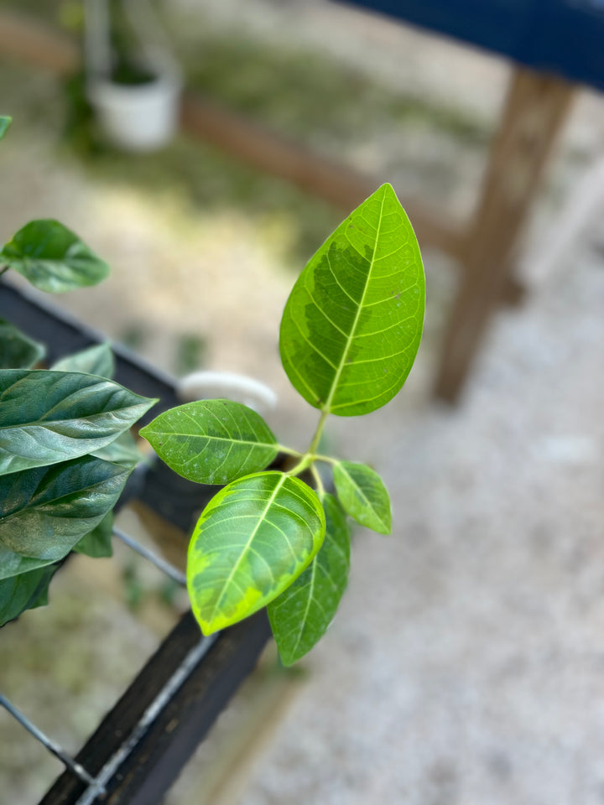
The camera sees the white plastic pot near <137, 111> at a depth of 7.8 ft.
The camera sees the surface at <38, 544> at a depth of 2.2 ft.
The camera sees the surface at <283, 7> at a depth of 10.8 ft.
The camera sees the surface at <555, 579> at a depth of 5.8 ft.
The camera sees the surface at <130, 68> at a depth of 8.3 ft.
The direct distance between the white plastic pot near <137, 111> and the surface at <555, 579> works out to 4.3 ft.
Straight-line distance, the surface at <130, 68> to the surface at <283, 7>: 3.1 ft.
